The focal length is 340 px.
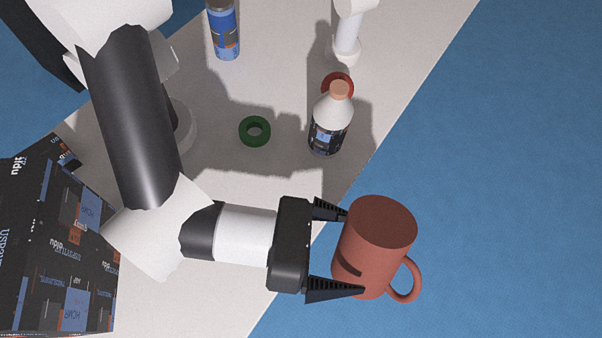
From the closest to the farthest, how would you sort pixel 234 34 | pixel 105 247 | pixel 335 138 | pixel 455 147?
pixel 105 247 < pixel 335 138 < pixel 234 34 < pixel 455 147

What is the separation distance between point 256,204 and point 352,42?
38.9 centimetres

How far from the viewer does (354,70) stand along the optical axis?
75.7 centimetres

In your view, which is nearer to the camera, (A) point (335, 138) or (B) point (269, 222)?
(B) point (269, 222)

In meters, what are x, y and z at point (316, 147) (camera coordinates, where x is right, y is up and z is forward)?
(0.028, 0.040, 0.626)

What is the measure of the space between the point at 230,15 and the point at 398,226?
0.492 m

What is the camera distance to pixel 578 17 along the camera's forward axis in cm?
216.8

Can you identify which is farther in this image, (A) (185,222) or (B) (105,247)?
(B) (105,247)

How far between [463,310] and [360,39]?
1.129m

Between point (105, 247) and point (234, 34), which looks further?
point (234, 34)

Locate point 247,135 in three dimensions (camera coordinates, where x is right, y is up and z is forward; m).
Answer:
(-0.100, 0.062, 0.643)

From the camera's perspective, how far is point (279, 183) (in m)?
0.626

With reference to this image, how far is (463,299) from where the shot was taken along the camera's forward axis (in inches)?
53.56

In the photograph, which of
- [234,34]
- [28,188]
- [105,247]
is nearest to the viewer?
[28,188]

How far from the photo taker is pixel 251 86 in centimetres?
71.6

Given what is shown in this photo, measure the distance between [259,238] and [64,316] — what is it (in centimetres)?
23.4

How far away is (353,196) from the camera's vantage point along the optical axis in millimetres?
1515

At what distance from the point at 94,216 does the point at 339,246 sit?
0.338 m

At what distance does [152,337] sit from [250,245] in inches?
9.73

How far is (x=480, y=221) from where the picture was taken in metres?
1.511

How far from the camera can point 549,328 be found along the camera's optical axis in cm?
133.8

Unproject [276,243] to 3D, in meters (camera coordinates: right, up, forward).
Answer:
(-0.029, -0.087, 0.401)

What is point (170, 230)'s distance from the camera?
391 millimetres
